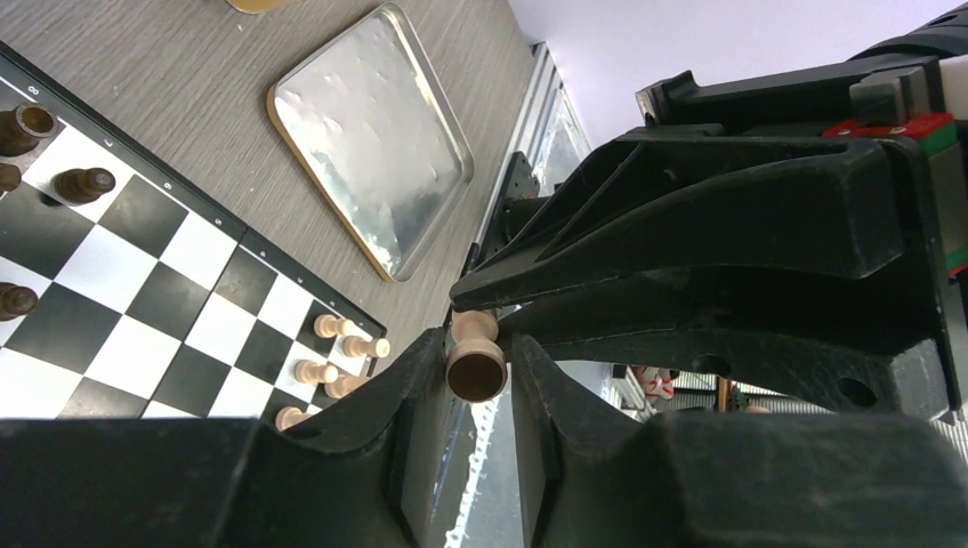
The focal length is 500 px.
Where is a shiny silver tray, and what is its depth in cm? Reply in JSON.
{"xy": [361, 114], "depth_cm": 39.9}
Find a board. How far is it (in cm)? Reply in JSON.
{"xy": [166, 330], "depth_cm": 25.4}
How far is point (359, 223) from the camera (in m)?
0.393
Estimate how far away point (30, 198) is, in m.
0.210
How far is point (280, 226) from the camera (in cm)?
33.4
